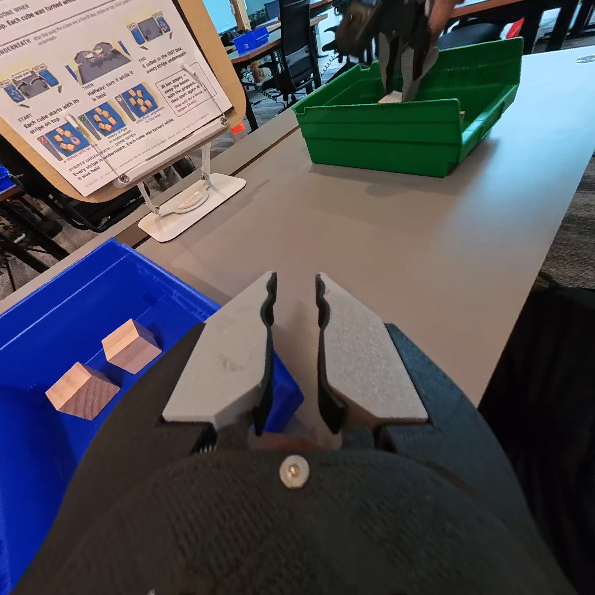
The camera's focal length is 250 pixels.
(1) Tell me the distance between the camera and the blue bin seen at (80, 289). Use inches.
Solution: about 12 inches
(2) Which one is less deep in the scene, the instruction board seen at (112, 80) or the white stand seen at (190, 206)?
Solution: the instruction board
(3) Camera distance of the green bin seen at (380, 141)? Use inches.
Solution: about 15 inches
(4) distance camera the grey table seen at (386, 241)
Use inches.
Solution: about 13 inches
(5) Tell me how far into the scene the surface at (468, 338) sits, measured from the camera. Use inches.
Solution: about 9 inches
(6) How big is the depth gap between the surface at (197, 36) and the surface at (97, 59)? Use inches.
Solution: about 2 inches
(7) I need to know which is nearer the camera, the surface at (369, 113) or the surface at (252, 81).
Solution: the surface at (369, 113)
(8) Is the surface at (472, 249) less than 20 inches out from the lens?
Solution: yes
